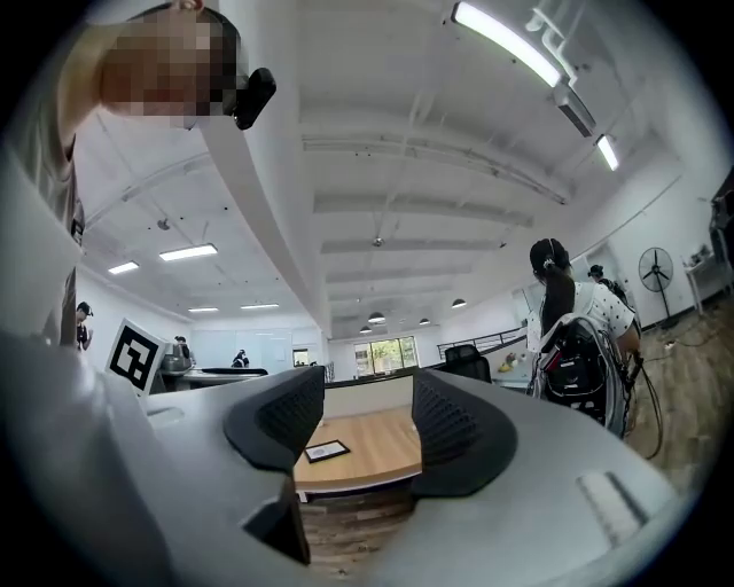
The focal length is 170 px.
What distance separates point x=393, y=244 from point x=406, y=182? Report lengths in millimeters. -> 1908 mm.
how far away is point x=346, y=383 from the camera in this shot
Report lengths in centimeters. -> 132.9 cm.
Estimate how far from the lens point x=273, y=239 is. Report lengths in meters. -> 1.304 m.
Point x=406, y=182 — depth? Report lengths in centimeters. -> 260.0 cm.
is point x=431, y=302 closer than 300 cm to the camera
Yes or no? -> No.
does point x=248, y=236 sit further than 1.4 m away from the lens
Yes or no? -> Yes.
